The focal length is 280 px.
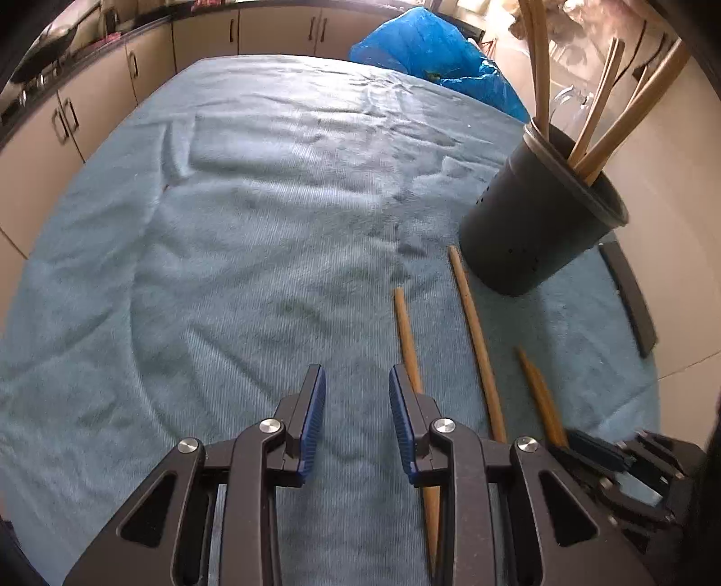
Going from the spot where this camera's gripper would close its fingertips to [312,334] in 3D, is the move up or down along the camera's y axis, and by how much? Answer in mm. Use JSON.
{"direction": "up", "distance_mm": 19}

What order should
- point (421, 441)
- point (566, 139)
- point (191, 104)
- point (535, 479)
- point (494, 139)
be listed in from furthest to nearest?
point (494, 139) > point (191, 104) > point (566, 139) > point (421, 441) > point (535, 479)

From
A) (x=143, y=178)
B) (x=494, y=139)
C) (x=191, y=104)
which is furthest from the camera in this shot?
(x=494, y=139)

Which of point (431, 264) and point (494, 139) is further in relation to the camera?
point (494, 139)

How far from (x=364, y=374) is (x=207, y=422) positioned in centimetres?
8.0

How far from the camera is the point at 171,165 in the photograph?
16.1cm

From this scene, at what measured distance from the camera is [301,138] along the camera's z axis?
7.83 inches

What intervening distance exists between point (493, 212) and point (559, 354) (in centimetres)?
12.0

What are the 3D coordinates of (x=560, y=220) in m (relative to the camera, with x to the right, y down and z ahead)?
(0.103, -0.041, 0.110)

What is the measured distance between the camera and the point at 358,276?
0.509 feet

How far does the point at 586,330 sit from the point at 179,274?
1.028 ft

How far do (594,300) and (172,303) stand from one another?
34.9 cm

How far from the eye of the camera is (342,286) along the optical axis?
150mm

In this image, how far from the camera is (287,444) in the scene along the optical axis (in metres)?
0.07

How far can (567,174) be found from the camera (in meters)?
0.09

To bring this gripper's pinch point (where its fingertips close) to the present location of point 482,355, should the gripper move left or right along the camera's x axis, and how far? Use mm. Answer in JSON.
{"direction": "right", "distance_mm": 72}

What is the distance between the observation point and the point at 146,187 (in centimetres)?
14.9

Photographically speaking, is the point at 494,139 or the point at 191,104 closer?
the point at 191,104

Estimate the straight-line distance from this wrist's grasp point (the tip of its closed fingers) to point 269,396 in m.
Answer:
0.04

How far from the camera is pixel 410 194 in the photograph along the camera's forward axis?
0.637 feet

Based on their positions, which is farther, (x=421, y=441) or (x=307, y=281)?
(x=307, y=281)

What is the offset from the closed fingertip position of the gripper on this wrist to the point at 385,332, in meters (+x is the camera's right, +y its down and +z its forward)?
(0.014, -0.019, 0.014)

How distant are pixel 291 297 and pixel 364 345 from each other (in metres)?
0.04

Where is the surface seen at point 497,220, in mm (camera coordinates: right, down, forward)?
(83, -49, 145)

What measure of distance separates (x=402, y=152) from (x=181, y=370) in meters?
0.23

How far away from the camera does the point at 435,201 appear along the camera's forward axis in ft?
0.65

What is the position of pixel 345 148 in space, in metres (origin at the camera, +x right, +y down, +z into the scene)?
(-0.010, -0.125, 0.203)
